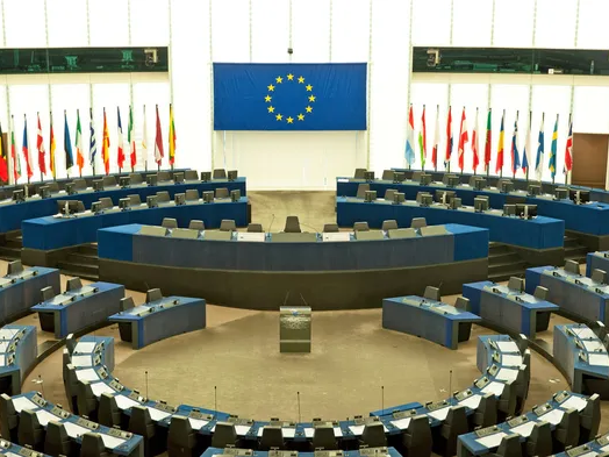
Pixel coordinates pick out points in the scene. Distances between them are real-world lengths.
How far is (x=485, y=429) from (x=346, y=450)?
196cm

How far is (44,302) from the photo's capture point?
19362 millimetres

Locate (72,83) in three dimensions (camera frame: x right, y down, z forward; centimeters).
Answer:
(-782, -490, 3201)

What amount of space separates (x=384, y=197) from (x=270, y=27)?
7948 mm

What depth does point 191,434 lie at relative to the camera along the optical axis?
1380 centimetres

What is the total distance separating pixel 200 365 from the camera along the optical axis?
18301 mm

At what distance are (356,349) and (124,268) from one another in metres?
6.29

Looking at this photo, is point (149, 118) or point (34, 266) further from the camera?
point (149, 118)

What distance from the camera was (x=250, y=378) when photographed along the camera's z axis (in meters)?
17.7

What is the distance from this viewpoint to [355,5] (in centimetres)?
3192

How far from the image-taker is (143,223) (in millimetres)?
24894

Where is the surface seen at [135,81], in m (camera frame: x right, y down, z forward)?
(-5.77, -5.00, 32.42)

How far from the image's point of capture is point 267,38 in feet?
105

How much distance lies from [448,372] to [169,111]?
55.6 ft

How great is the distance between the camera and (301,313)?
19079mm

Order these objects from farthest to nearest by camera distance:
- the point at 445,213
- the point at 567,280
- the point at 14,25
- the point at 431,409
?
the point at 14,25
the point at 445,213
the point at 567,280
the point at 431,409

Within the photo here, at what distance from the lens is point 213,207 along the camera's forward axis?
1027 inches

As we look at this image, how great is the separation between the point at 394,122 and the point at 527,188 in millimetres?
6714

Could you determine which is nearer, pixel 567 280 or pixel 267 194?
pixel 567 280

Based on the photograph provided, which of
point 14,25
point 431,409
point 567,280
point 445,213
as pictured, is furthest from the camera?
point 14,25

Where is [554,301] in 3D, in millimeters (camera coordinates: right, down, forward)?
(5479, 1602, 20911)

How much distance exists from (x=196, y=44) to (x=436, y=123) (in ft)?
28.2

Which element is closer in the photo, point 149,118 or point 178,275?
point 178,275
